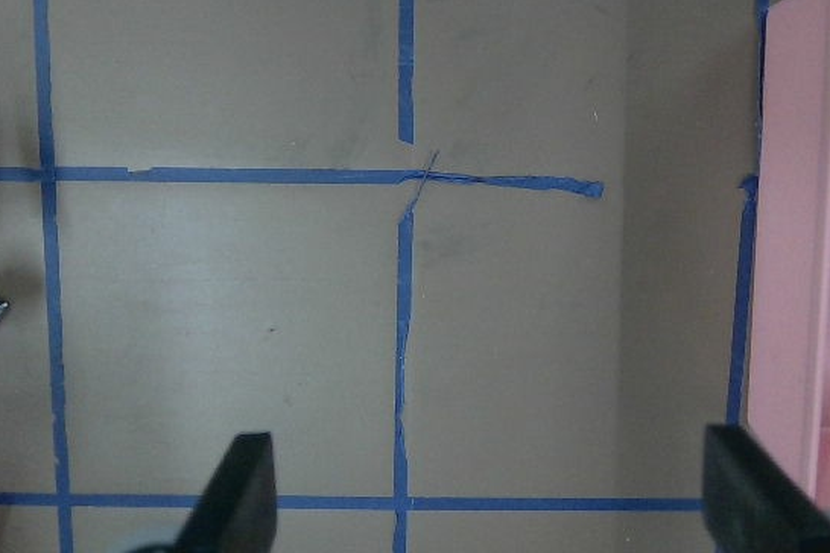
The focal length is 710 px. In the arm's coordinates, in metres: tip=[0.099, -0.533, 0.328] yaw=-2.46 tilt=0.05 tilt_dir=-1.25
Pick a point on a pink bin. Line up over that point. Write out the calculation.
Pink bin: at (826, 172)
Where the gripper would land: (445, 247)
Error right in the image ≈ 0.207 m
Error up in the image ≈ 0.051 m
Image right, in the arm's axes = (cos(yaw), sin(yaw)) = (cos(-2.46), sin(-2.46)) = (-0.777, -0.630)
Image up, in the arm's axes = (-sin(yaw), cos(yaw)) = (0.630, -0.777)
Move = error right × image right + error up × image up = 0.207 × (-0.777, -0.630) + 0.051 × (0.630, -0.777) = (-0.129, -0.170) m
New position = tip + move = (0.099, -0.533) + (-0.129, -0.170) = (-0.030, -0.703) m
Length of the move = √((-0.129)² + (-0.170)²) = 0.213 m
Lined up before moving (within 0.02 m)? 0.213 ≥ 0.02, so no
